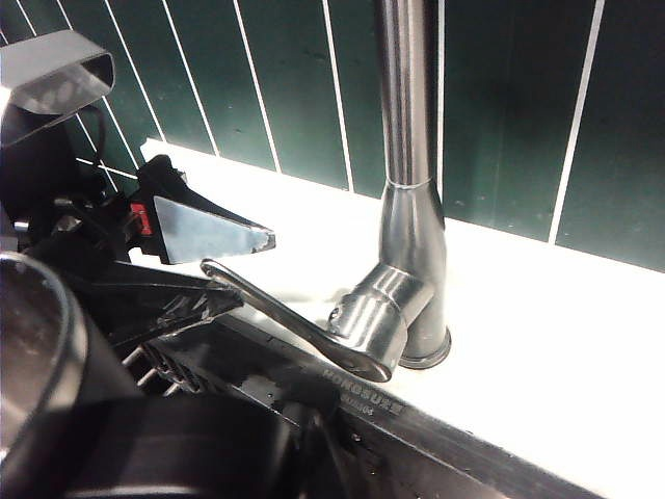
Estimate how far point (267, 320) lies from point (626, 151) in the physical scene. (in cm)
Approximately 26.3 centimeters
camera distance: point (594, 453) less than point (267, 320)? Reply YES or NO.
YES
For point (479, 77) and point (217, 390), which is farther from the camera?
Point (217, 390)
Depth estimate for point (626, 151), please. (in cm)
Approximately 25.4 centimeters
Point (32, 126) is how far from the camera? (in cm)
Approximately 19.2 centimeters
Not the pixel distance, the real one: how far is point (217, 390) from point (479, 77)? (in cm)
Approximately 27.1 centimeters
